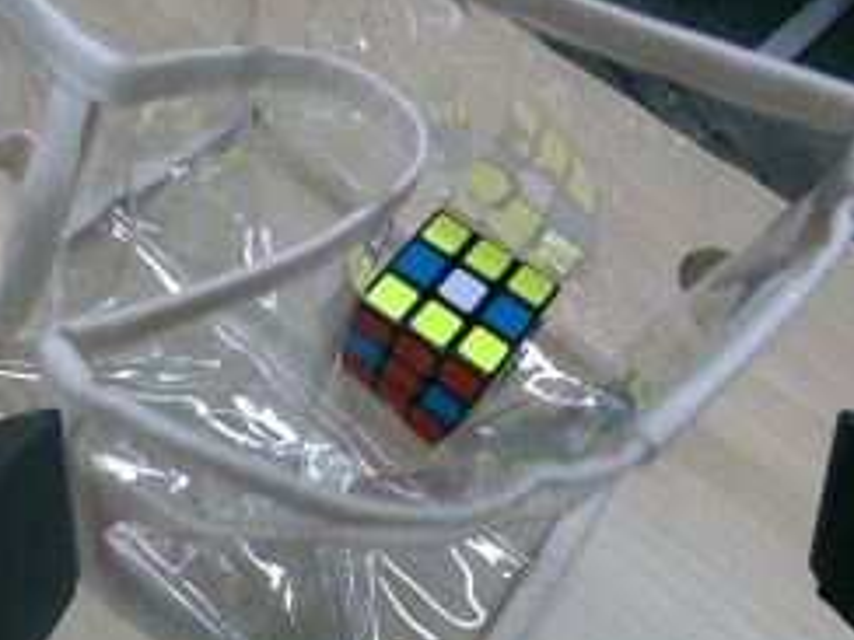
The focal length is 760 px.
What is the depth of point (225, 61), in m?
0.179
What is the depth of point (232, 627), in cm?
26.2
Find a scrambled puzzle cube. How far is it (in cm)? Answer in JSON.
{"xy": [449, 309], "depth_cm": 27.4}
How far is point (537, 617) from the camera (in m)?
0.281
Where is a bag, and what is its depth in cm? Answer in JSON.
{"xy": [355, 330], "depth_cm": 29.4}
